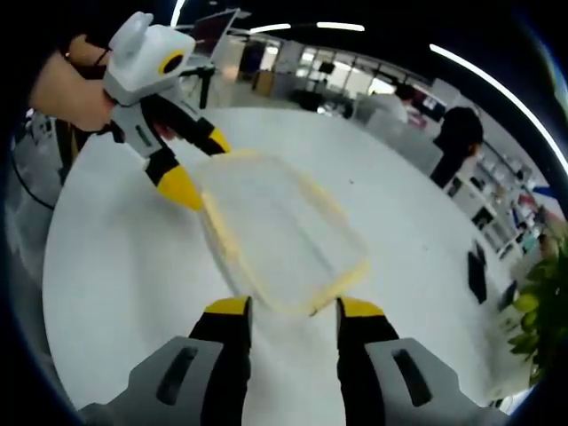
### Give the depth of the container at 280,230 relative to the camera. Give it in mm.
around 223mm

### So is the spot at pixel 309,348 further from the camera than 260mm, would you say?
no

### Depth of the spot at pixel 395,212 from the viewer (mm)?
around 352mm

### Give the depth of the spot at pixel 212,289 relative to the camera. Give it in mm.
around 159mm

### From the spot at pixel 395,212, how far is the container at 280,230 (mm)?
around 264mm

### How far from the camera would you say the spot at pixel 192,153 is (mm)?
around 305mm

